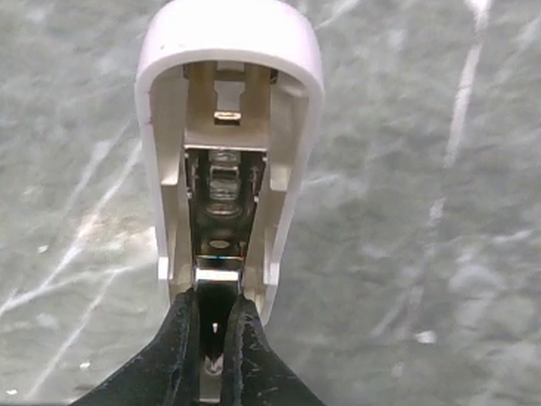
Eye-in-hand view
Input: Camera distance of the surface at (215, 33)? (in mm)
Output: 83 millimeters.
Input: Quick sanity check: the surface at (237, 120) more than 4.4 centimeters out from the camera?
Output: Yes.
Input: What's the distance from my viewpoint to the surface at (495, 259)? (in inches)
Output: 10.3 inches.
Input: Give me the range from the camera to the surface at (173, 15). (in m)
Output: 0.086 meters.
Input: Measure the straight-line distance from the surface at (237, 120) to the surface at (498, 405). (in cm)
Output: 20.9 centimeters.
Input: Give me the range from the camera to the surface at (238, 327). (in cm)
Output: 11.8 centimeters.
